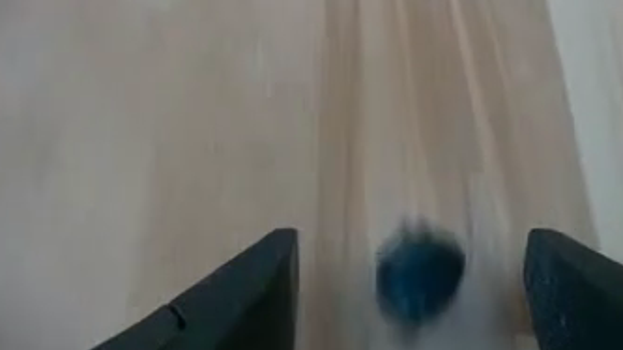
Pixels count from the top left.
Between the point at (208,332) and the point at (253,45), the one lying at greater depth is the point at (253,45).
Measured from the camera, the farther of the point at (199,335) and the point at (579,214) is the point at (579,214).
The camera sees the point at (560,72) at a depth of 12.6 cm.
